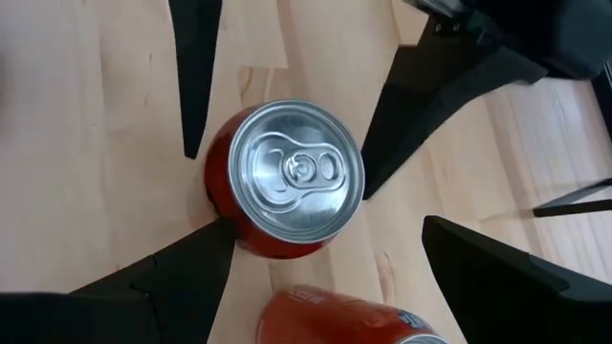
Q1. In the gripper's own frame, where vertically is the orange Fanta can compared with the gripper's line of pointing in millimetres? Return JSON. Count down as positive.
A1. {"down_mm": 60}

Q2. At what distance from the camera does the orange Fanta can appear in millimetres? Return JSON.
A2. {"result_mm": 146}

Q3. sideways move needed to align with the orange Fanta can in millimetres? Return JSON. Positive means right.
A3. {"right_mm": 4}

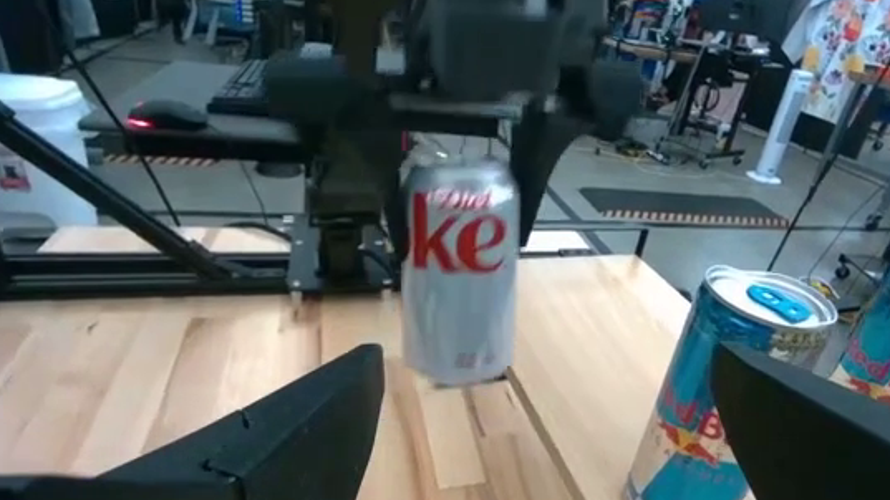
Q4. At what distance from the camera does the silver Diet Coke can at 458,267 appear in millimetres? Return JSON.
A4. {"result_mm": 278}

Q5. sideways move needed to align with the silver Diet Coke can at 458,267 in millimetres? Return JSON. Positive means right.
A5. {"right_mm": -34}

